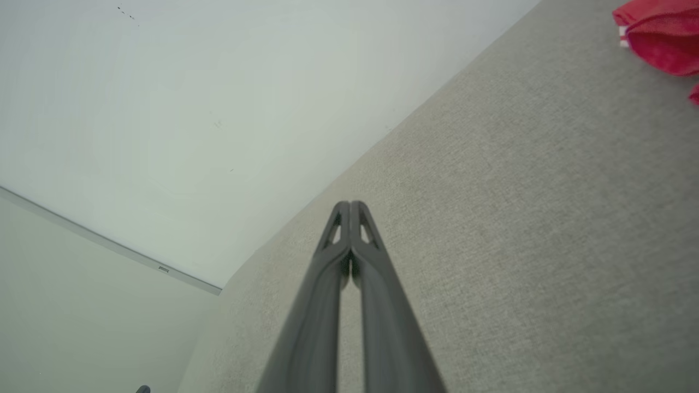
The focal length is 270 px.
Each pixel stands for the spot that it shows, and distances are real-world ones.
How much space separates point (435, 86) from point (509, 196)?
43.4cm

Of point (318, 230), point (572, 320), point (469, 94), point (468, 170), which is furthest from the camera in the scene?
point (318, 230)

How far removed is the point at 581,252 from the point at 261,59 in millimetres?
612

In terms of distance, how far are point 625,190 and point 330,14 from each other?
531mm

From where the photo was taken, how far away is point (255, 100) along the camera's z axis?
61.6 cm

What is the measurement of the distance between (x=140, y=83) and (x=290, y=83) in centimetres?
37.0

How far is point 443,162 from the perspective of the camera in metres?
0.277

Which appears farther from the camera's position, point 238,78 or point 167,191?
point 167,191

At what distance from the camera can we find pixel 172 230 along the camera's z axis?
914 millimetres

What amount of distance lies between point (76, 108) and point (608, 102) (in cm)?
97.7

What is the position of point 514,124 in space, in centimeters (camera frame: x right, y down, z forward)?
(14.7, -6.1, 23.1)

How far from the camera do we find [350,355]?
23.1 centimetres

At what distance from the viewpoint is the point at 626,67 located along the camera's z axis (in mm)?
180

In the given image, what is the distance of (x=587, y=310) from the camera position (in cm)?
13.1

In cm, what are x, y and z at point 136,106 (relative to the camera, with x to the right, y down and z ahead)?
(-53.1, -22.1, 65.5)

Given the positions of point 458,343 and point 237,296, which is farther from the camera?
point 237,296

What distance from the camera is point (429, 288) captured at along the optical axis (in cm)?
20.6

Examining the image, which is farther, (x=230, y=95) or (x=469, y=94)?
(x=230, y=95)

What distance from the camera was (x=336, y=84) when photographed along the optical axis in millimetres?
579

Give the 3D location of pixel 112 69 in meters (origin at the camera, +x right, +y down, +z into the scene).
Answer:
(-0.552, -0.293, 0.601)

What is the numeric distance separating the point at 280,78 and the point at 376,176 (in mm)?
359

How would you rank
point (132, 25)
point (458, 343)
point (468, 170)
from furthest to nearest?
point (132, 25) > point (468, 170) > point (458, 343)

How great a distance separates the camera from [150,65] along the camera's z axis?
59.3cm
